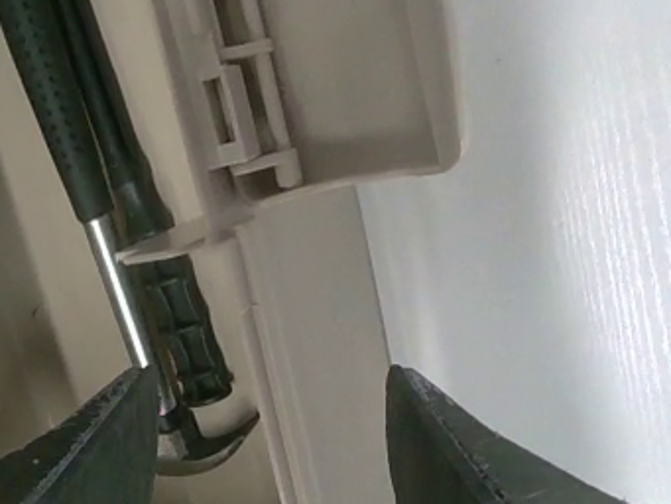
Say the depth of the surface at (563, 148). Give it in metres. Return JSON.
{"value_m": 0.244}
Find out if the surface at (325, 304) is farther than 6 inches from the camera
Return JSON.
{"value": true}
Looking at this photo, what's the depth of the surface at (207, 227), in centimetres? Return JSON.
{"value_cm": 15.9}
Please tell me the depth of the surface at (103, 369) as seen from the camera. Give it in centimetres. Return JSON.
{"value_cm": 33.0}
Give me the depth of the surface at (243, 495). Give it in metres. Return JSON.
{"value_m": 0.319}
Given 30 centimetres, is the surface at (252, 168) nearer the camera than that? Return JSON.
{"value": true}
